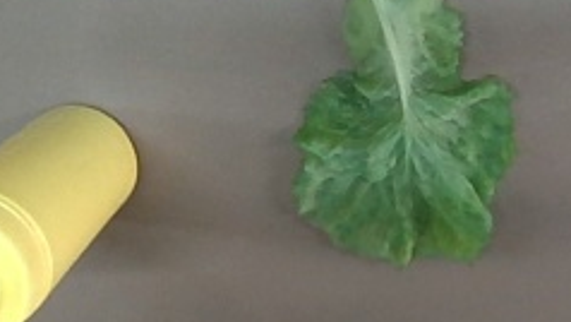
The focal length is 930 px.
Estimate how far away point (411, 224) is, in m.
0.51
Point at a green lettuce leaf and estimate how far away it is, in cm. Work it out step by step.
Location: (406, 142)
Endpoints: (370, 254), (450, 8)
Size in the image = sqrt((450 - 370)^2 + (254 - 8)^2) = 259 px
Physical size: about 14.1 cm
Depth = focal length * physical size / size in the image = 930 * 14.1 / 259 = 50.6 cm
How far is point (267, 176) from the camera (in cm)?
51.5
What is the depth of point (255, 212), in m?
0.52
